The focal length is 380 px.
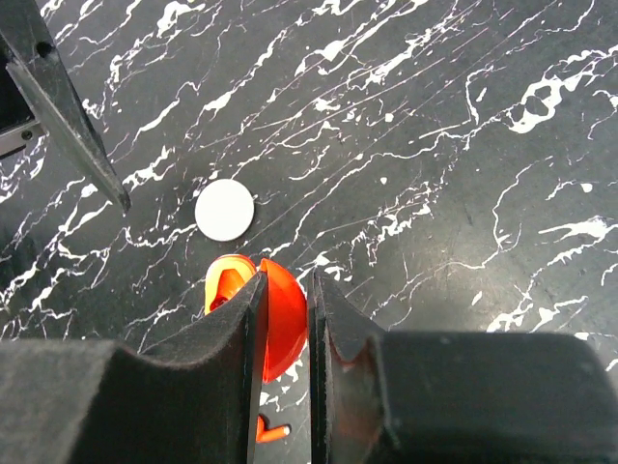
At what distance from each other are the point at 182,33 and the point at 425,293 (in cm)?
33.4

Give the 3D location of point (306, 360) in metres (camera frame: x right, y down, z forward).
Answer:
(-0.002, 0.089, 0.273)

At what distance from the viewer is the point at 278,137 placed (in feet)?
1.03

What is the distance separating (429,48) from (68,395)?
314 mm

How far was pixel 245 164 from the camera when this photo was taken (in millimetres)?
320

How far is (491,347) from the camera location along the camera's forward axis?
1.33 inches

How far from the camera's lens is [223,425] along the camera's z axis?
61mm

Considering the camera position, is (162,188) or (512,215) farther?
(162,188)

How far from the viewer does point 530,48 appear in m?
0.26

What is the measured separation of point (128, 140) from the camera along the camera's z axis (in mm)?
371

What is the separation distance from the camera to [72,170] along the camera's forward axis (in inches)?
15.42

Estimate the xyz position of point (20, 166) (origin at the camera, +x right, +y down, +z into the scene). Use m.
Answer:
(-0.325, -0.077, 0.422)

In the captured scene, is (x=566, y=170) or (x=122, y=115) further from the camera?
(x=122, y=115)

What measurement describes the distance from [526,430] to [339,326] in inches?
2.35

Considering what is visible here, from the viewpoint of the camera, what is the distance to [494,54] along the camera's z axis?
0.869 feet

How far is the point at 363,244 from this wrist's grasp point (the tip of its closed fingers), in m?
0.13

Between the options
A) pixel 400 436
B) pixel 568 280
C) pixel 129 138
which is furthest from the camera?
pixel 129 138

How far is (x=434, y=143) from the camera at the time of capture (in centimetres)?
26.9

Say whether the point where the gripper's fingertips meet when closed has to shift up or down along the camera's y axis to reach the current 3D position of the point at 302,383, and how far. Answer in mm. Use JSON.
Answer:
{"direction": "down", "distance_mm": 89}

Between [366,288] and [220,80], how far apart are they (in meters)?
0.23

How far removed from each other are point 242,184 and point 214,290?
0.589ft

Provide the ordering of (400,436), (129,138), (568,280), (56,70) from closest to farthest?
(400,436) < (56,70) < (568,280) < (129,138)

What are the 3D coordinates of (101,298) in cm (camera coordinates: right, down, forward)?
(-19.2, 5.8, 34.9)

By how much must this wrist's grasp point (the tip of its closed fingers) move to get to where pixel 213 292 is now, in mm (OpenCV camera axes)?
(-30, 6, 1)

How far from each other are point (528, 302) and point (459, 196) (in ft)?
0.26

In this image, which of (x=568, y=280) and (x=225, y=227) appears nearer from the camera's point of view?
(x=568, y=280)

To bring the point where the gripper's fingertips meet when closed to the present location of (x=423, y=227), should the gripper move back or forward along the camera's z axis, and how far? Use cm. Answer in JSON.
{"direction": "forward", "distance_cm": 11.2}
